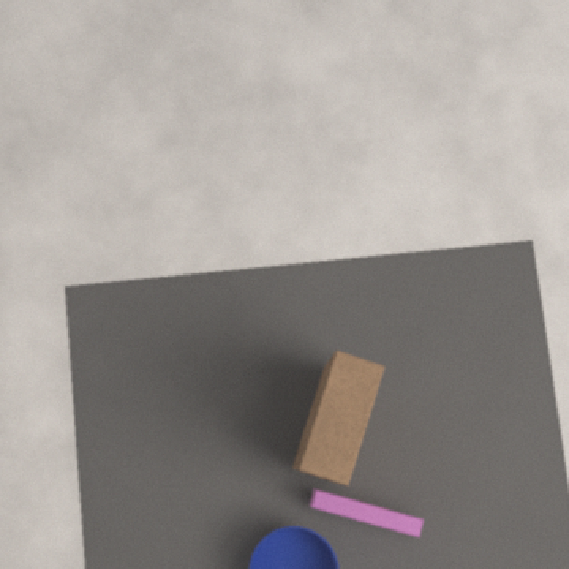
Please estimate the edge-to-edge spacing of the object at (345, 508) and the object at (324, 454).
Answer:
Approximately 0.007 metres.
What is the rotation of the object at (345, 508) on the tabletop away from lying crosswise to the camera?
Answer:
Approximately 15 deg.
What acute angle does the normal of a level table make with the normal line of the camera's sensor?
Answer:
Approximately 10 deg.
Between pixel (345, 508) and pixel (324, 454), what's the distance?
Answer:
Approximately 0.087 metres.
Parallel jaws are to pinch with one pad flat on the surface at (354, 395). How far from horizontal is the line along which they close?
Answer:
Approximately 90 deg.
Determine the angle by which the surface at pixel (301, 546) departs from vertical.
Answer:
Approximately 90 deg.
